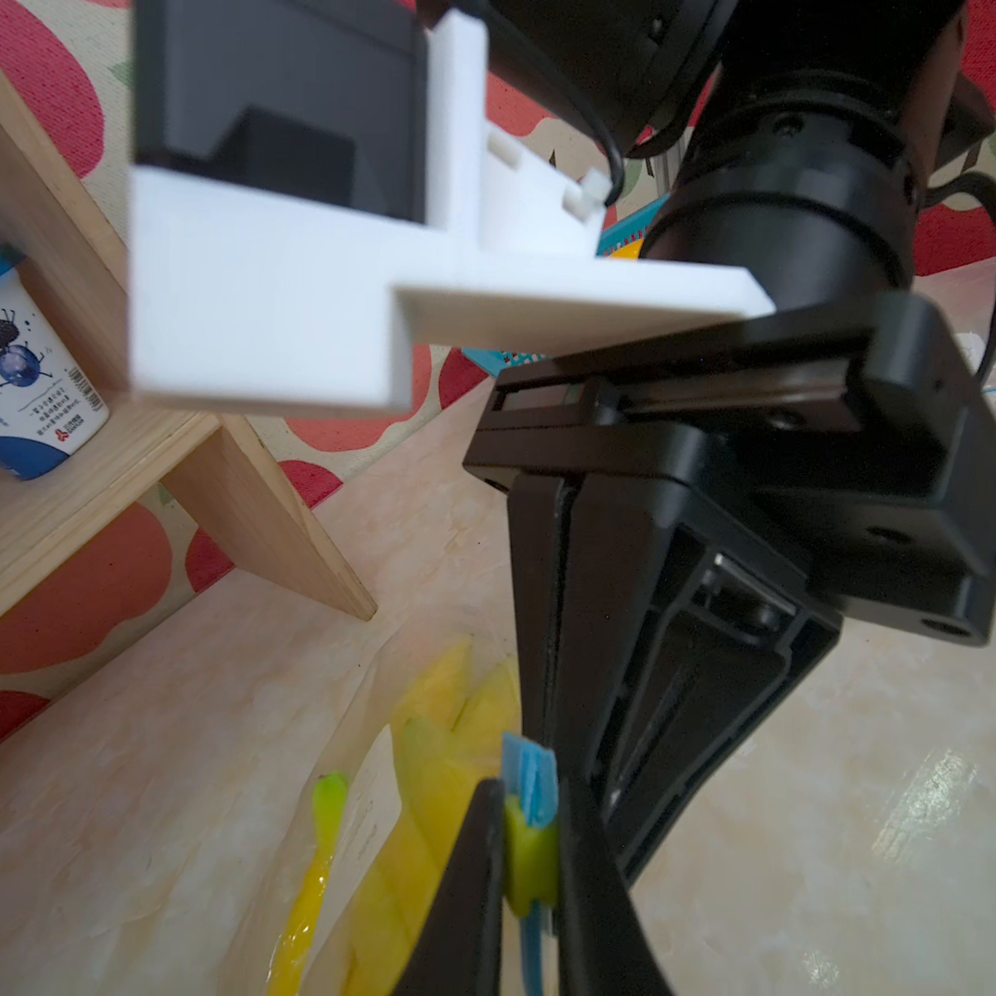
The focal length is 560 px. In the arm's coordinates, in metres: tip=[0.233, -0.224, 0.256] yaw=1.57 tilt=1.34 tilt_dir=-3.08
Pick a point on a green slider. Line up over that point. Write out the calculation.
Green slider: at (529, 841)
Going straight down, the gripper lands at: (532, 802)
Offset right in the image ≈ 0.004 m
Offset up in the image ≈ -0.011 m
Image right, in the arm's axes = (cos(yaw), sin(yaw)) = (cos(1.57), sin(1.57)) = (0.001, 1.000)
Image up, in the arm's axes = (-sin(yaw), cos(yaw)) = (-1.000, 0.001)
Move = offset right * image right + offset up * image up = 0.004 * (0.001, 1.000) + (-0.011) * (-1.000, 0.001) = (0.011, 0.004) m
Goal = tip + move = (0.233, -0.224) + (0.011, 0.004) = (0.244, -0.220) m
Length of the move = sqrt(0.011^2 + 0.004^2) = 0.012 m
Lined up already (within 0.02 m)? 0.012 < 0.02, so yes
